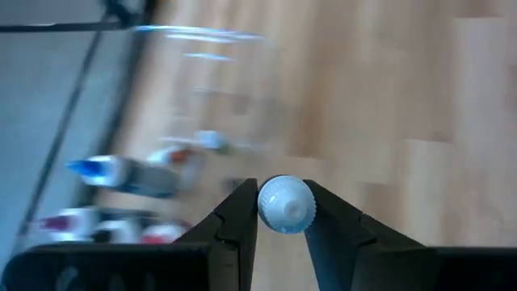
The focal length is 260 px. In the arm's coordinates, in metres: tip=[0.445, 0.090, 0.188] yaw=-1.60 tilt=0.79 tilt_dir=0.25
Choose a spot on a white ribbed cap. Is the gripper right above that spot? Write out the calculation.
White ribbed cap: at (283, 220)
Going straight down, the gripper lands at: (284, 193)
Error right in the image ≈ 0.004 m
Error up in the image ≈ -0.015 m
Image right, in the arm's axes = (cos(yaw), sin(yaw)) = (cos(-1.60), sin(-1.60)) = (-0.029, -1.000)
Image up, in the arm's axes = (-sin(yaw), cos(yaw)) = (1.000, -0.029)
Move = error right × image right + error up × image up = 0.004 × (-0.029, -1.000) + (-0.015) × (1.000, -0.029) = (-0.015, -0.004) m
Goal = tip + move = (0.445, 0.090) + (-0.015, -0.004) = (0.430, 0.086) m
Length of the move = √((-0.015)² + (-0.004)²) = 0.016 m
Lined up (within 0.02 m)? 0.016 < 0.02, so yes
